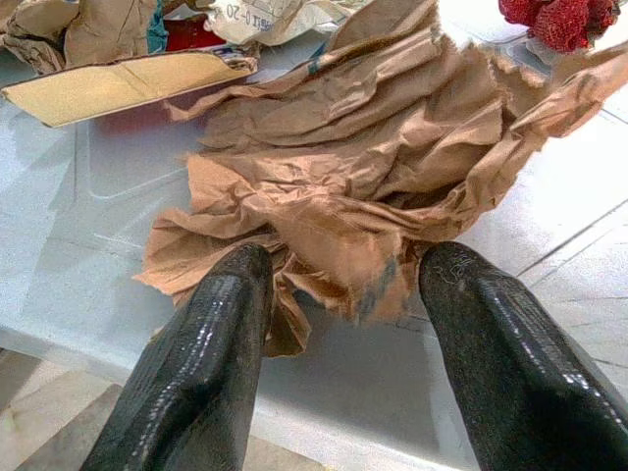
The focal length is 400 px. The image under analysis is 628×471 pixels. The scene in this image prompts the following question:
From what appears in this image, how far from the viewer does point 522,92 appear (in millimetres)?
104

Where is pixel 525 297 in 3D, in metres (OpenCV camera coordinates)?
(0.036, 0.012, 0.068)

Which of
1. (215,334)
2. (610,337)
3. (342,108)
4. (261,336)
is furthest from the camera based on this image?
(342,108)

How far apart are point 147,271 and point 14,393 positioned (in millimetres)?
1032

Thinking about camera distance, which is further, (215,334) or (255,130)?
(255,130)

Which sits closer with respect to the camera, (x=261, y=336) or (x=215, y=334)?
(x=215, y=334)

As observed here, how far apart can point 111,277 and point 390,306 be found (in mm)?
88

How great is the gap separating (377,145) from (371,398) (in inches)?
2.81

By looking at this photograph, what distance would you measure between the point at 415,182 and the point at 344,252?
0.100 feet

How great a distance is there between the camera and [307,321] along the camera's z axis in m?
0.107

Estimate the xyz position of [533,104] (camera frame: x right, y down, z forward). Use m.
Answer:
(0.055, -0.032, 0.101)

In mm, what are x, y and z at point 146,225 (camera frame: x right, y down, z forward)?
(-60, -2, 142)

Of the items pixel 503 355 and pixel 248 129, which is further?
pixel 248 129

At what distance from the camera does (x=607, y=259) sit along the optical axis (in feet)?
0.390

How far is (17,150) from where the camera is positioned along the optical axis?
0.579 feet

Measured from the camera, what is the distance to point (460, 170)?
0.103m

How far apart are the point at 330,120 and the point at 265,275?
0.226 feet

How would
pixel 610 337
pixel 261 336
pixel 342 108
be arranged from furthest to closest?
pixel 342 108, pixel 610 337, pixel 261 336

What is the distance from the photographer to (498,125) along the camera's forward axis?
9.9 centimetres

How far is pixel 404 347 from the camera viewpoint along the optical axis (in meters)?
0.105

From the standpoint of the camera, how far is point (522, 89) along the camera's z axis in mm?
104

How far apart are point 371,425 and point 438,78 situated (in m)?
0.099

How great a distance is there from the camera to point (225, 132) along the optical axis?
153 millimetres
